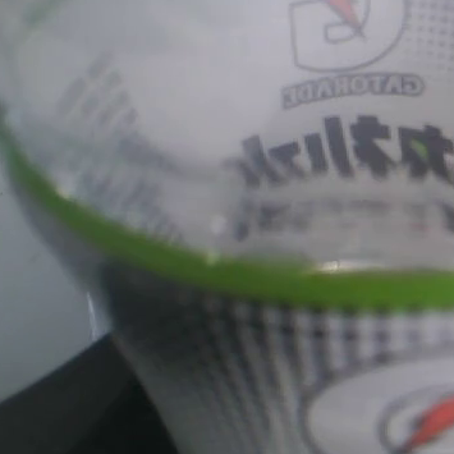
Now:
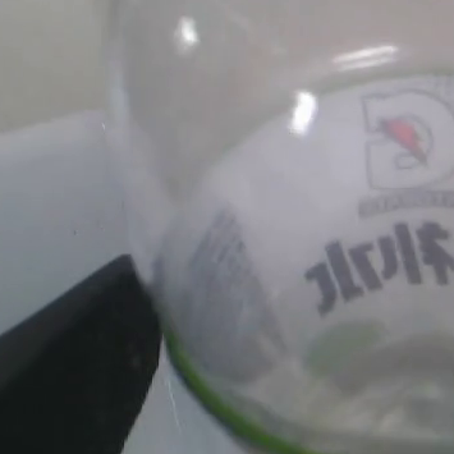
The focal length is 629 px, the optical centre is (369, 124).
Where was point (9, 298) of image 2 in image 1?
out of view
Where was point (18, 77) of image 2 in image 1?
out of view
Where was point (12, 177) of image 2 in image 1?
out of view
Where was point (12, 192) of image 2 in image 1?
out of view
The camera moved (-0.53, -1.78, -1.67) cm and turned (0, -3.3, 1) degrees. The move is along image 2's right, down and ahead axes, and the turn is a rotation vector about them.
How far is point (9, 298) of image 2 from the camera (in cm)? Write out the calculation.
In image 1: out of view, so can't triangulate
Estimated depth: about 24.8 cm
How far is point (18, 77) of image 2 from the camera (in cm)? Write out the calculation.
In image 1: out of view, so can't triangulate
Estimated depth: about 39.1 cm
